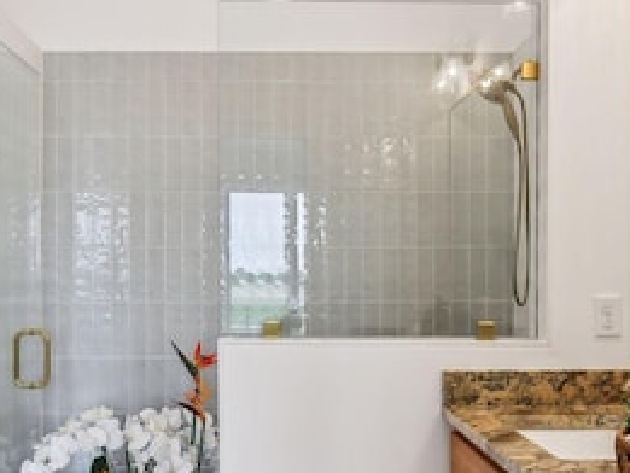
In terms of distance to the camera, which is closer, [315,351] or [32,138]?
[315,351]

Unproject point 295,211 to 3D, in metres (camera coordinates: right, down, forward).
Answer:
(-0.06, -0.07, 2.41)

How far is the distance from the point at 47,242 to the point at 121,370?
0.58 m

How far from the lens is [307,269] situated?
2.41 metres

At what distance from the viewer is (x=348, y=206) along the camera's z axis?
2.41 m

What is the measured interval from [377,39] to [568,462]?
51.0 inches

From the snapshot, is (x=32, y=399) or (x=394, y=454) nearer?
(x=394, y=454)

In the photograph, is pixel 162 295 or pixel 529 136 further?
pixel 162 295

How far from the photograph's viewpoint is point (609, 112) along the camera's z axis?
94.6 inches

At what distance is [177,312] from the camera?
333cm

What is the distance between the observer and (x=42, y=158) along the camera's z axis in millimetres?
3342

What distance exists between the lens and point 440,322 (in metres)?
2.42

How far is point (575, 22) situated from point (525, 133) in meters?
0.33

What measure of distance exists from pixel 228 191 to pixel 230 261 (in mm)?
202

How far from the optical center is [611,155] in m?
2.40

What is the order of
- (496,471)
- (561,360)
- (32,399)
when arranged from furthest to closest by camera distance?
1. (32,399)
2. (561,360)
3. (496,471)

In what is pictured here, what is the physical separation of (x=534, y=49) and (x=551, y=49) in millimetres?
78

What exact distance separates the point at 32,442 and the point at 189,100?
4.84 feet

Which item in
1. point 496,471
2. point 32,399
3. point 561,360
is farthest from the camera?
point 32,399

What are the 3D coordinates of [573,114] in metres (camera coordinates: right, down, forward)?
(0.72, -0.34, 2.40)

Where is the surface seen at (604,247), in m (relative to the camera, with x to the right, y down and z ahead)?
(0.81, 0.03, 2.39)

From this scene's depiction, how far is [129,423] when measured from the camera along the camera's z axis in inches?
120

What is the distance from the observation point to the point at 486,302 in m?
2.43
